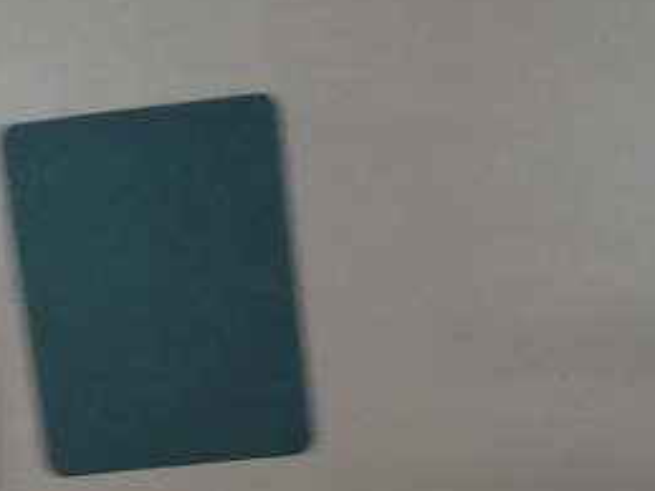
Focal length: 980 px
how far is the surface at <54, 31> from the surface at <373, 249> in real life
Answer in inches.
8.6
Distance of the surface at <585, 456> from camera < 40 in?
Yes.
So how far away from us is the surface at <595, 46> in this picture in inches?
22.5
